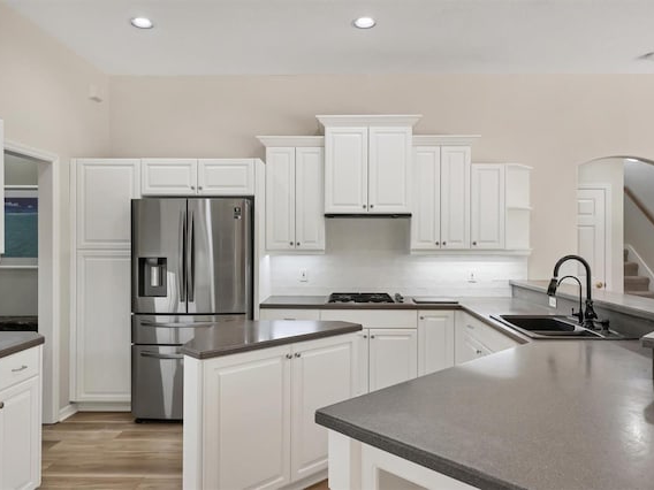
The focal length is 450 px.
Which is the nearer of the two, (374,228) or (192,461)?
(192,461)

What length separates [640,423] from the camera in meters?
1.09

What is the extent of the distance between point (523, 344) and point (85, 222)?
334 cm

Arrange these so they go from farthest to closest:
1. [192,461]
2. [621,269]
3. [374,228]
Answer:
[621,269]
[374,228]
[192,461]

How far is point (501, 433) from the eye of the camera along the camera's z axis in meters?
1.02

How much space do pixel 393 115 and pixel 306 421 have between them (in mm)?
2638

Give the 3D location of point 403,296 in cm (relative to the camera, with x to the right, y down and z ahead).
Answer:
(72, 48, 422)

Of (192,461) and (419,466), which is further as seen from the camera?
(192,461)

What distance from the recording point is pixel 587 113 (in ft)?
13.9

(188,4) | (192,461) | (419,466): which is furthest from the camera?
(188,4)

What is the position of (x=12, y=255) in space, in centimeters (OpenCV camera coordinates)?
(-281, 10, 407)

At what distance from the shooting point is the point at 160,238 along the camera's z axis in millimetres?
3501

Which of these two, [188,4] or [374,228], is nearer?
[188,4]

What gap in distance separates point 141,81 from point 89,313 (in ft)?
7.33

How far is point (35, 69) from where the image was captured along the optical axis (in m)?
3.31

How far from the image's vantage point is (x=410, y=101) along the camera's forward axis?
4304mm

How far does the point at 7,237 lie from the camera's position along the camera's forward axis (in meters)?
4.08

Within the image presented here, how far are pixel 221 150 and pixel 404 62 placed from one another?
188cm

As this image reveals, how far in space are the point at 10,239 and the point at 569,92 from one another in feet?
17.4

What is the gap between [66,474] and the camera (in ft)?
8.92

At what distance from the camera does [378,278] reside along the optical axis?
4.28 meters

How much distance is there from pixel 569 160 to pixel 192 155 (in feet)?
11.8

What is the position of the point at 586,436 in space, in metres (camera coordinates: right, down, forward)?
(0.58, 0.43, 1.00)
